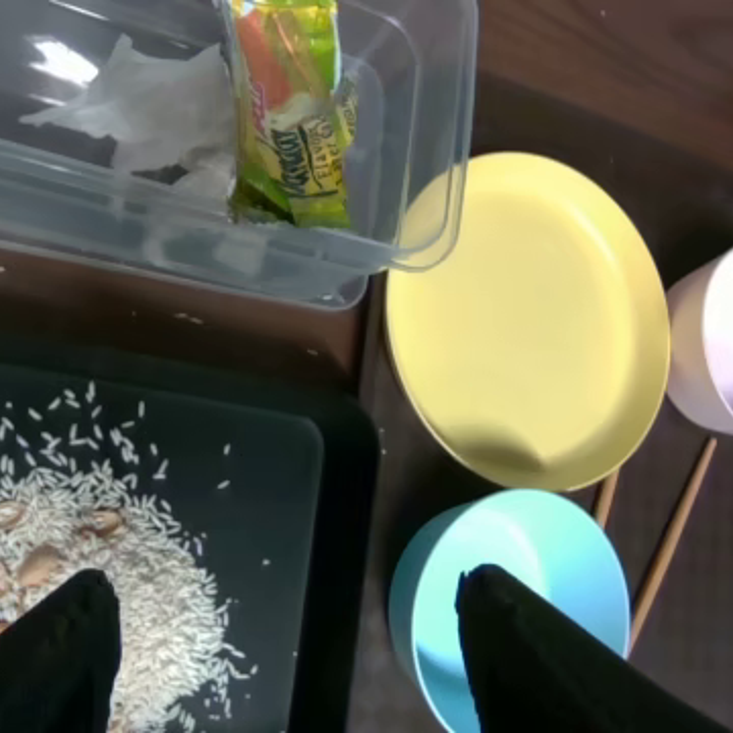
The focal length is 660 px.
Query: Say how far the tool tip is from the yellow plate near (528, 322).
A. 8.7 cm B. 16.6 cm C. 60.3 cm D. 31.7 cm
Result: D
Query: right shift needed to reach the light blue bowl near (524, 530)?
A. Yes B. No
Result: A
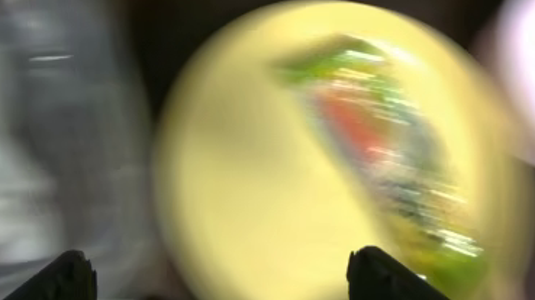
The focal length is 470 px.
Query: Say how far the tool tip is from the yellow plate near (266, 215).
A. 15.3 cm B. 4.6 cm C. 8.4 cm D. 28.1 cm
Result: A
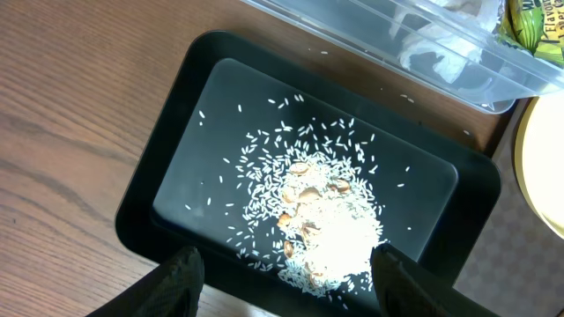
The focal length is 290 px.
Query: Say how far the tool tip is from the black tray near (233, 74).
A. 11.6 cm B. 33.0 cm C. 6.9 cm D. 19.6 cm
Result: D
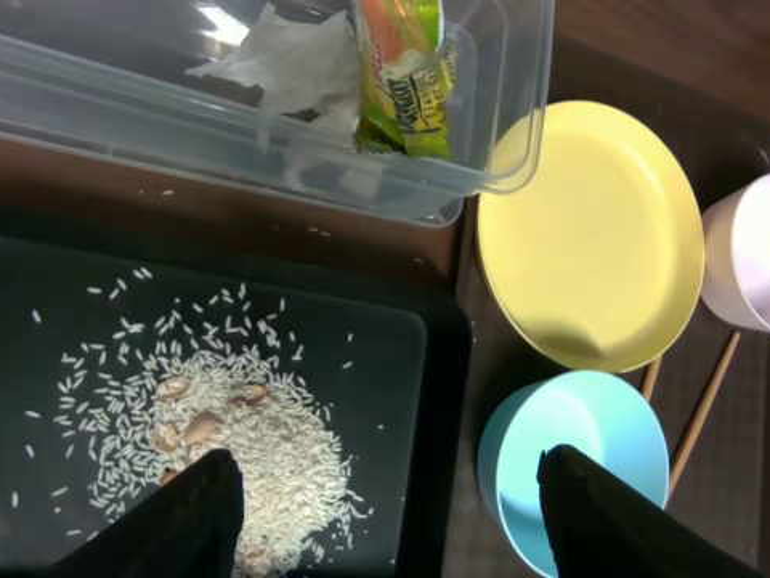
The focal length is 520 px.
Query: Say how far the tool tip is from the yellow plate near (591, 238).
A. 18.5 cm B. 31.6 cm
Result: B
